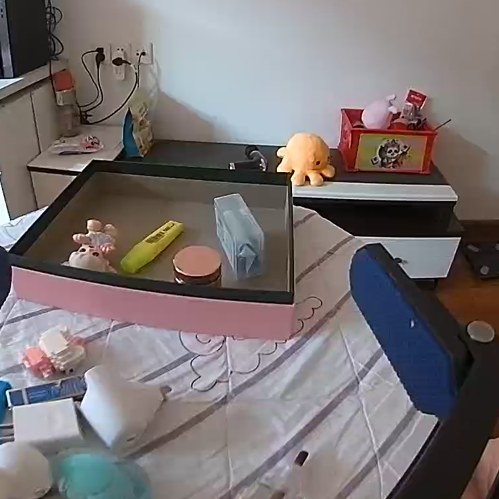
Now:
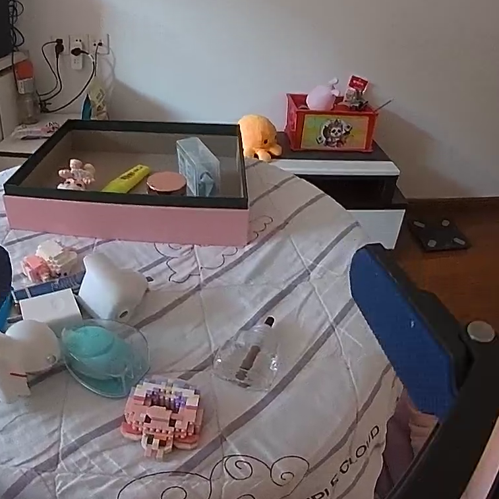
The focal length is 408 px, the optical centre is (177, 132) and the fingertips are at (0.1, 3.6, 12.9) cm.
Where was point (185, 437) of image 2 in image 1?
out of view
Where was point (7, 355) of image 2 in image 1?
out of view
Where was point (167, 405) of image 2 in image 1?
out of view
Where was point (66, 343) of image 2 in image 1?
[59, 474]
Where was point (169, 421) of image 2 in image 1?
out of view
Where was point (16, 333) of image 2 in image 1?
[2, 459]
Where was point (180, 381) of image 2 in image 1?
out of view
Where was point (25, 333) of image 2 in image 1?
[12, 461]
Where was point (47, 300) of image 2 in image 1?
[44, 412]
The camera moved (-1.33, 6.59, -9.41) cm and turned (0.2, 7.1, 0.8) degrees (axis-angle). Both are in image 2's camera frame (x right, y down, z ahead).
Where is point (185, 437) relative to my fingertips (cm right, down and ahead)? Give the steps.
Same point in image 1: out of view, so can't triangulate
Depth ≈ 20.4 cm
Right of the camera ≈ 0.5 cm
Down from the camera ≈ 19.3 cm
Offset = (right, down, depth) - fingertips = (0.5, 19.3, 20.4) - (0.1, 3.6, 12.9) = (0.4, 15.7, 7.5) cm
If I closed now, would that point be between the fingertips? no
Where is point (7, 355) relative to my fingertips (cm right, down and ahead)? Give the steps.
Same point in image 1: out of view, so can't triangulate
Depth ≈ 23.0 cm
Right of the camera ≈ -11.6 cm
Down from the camera ≈ 15.3 cm
Offset = (right, down, depth) - fingertips = (-11.6, 15.3, 23.0) - (0.1, 3.6, 12.9) = (-11.7, 11.7, 10.1) cm
If I closed now, would that point be between the fingertips? no
